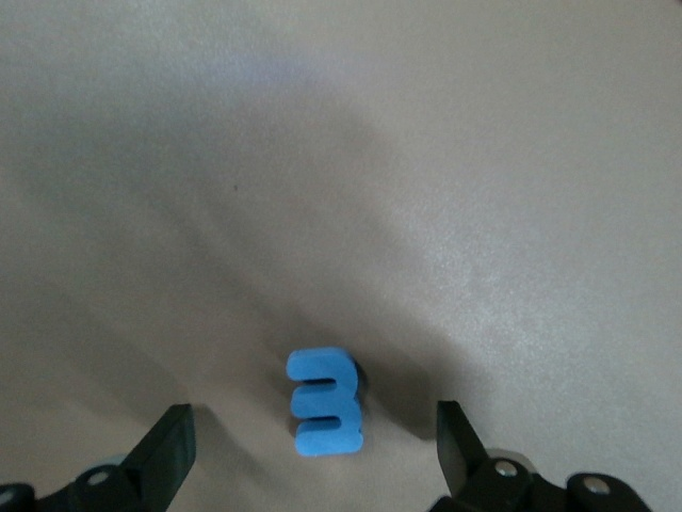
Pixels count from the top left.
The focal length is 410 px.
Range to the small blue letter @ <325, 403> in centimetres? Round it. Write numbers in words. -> fourteen centimetres
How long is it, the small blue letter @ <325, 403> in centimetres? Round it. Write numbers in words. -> four centimetres
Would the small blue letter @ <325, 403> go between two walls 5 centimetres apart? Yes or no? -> yes
